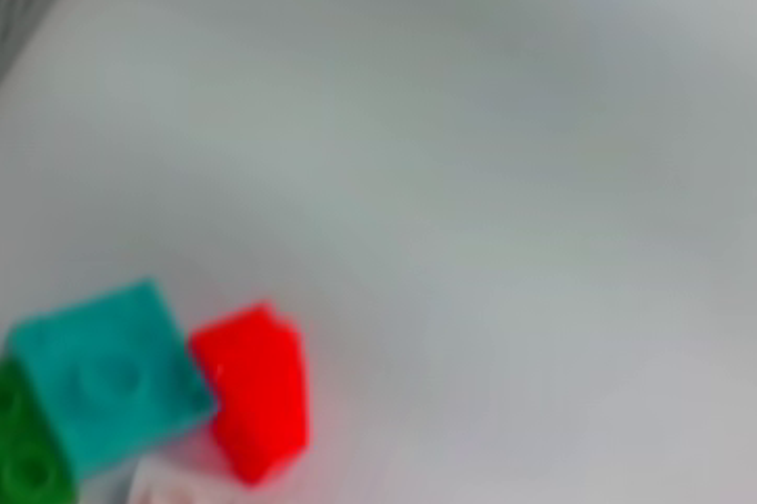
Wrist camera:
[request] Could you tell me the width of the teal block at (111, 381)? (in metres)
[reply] 0.032 metres.
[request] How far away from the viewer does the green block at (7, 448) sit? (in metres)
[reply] 0.230 metres.
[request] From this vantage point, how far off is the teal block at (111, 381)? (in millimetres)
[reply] 243 millimetres.
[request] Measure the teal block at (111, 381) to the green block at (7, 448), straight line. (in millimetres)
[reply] 24 millimetres.
